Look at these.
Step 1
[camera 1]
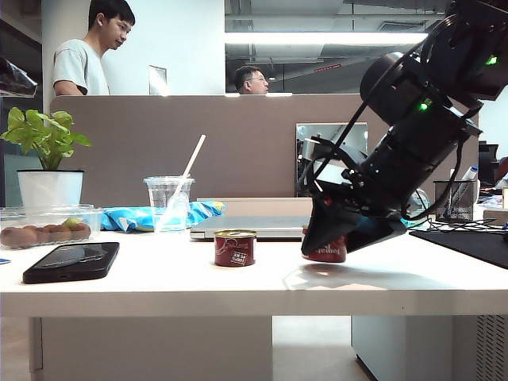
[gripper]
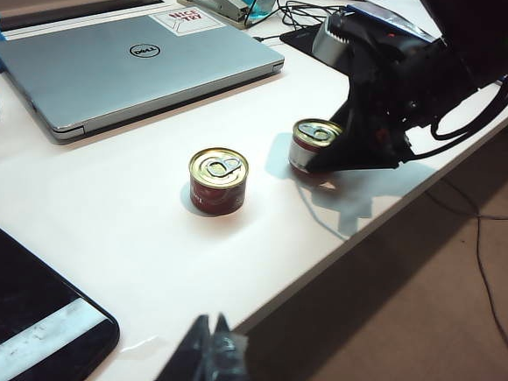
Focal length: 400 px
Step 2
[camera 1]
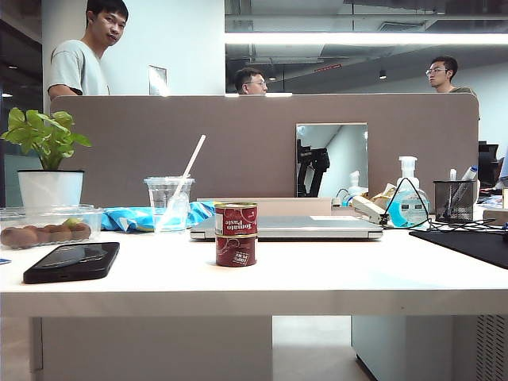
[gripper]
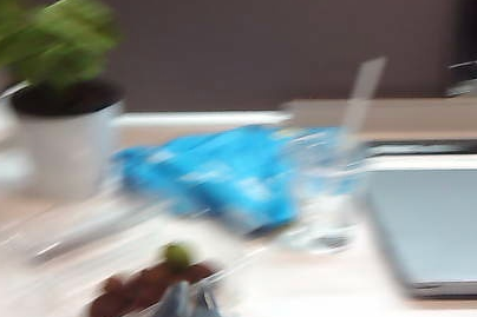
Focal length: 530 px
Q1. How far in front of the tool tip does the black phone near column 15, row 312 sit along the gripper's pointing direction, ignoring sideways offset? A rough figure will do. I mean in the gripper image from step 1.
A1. 124 millimetres.

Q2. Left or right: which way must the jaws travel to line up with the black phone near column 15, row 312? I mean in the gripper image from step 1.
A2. Left.

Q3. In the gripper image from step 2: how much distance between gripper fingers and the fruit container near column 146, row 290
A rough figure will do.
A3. 407 millimetres.

